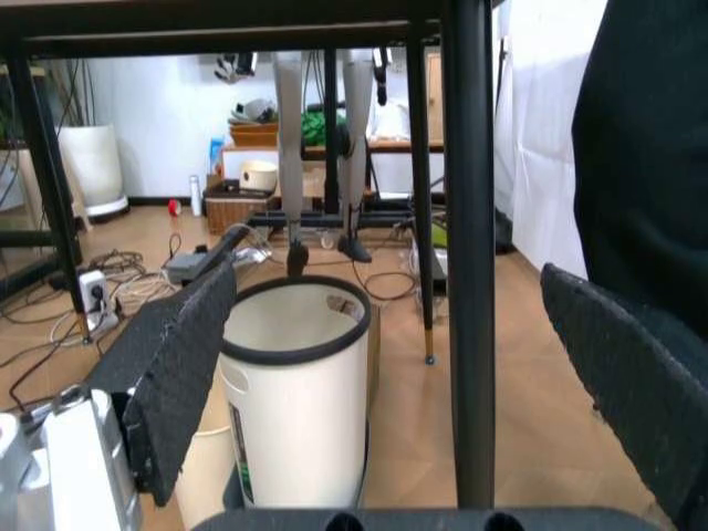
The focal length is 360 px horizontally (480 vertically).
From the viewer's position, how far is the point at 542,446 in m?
0.89

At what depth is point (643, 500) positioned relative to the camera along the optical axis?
2.518 feet

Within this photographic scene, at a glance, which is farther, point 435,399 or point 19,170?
point 19,170

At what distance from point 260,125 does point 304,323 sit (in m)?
1.99

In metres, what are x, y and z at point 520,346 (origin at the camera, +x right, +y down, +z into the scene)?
(0.590, 0.212, 1.239)

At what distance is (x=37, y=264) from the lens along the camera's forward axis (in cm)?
170.1

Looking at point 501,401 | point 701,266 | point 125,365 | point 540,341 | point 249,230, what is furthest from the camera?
point 249,230

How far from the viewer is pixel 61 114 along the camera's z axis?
2447 millimetres

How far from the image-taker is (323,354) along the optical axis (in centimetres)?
41.9

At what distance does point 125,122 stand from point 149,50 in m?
2.20

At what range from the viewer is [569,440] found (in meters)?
0.91

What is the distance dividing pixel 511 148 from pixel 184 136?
7.623 feet

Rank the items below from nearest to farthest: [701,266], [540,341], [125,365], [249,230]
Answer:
[125,365] < [701,266] < [540,341] < [249,230]

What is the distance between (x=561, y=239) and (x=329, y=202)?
1.16 m

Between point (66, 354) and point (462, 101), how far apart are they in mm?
1490

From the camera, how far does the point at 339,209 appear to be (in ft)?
6.70

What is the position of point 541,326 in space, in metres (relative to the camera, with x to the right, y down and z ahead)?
(0.712, 0.172, 1.328)

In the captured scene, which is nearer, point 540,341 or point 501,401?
point 501,401

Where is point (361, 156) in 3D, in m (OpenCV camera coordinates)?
(0.037, -0.301, 1.311)

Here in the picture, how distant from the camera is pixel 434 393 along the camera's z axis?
1.07 metres

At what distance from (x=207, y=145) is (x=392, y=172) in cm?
143.1

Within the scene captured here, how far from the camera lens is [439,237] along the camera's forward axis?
1.92 meters

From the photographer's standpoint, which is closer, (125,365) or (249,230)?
(125,365)
